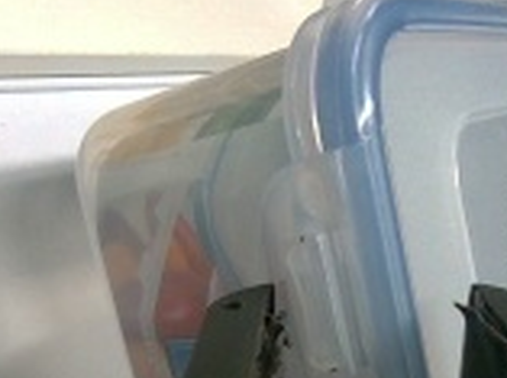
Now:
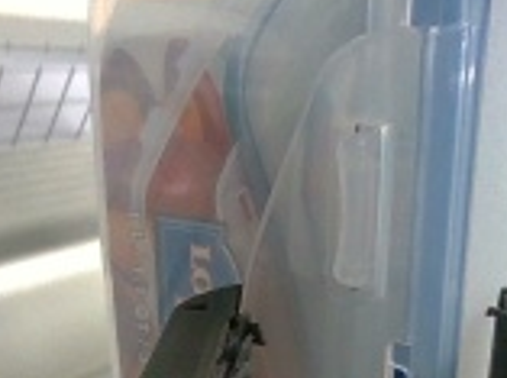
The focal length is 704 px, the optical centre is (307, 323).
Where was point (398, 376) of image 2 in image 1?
moved
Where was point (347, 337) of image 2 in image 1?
moved
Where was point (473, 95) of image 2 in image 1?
moved
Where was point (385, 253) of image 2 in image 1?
moved
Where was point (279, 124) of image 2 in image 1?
moved
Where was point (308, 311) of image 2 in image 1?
moved
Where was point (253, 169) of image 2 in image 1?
moved
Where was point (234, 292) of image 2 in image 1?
moved
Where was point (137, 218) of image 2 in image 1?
moved
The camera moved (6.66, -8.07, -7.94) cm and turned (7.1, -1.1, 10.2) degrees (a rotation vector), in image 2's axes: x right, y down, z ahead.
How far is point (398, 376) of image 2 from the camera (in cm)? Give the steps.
Same point in image 1: it moved, so can't triangulate
Depth ≈ 10.3 cm
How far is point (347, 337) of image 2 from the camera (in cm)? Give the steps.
Same point in image 1: it moved, so can't triangulate
Depth ≈ 10.7 cm
